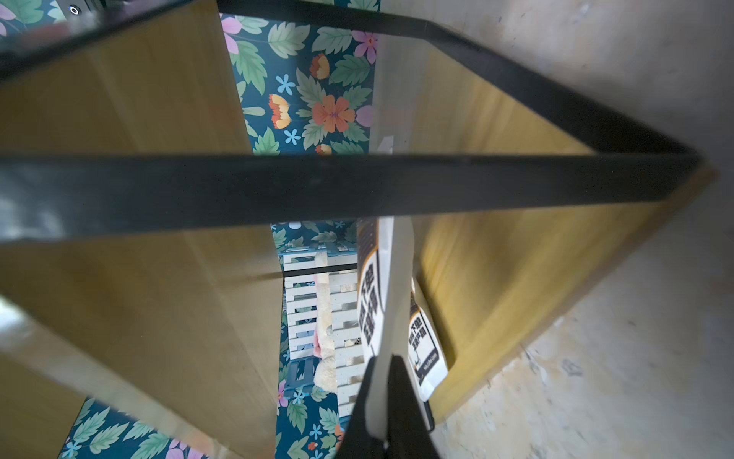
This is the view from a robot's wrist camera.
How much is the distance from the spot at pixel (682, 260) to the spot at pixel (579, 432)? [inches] Somewhere around 3.5 inches.
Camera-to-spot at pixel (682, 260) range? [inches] Depth: 3.2 inches.
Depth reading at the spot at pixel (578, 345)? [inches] Depth: 4.6 inches.
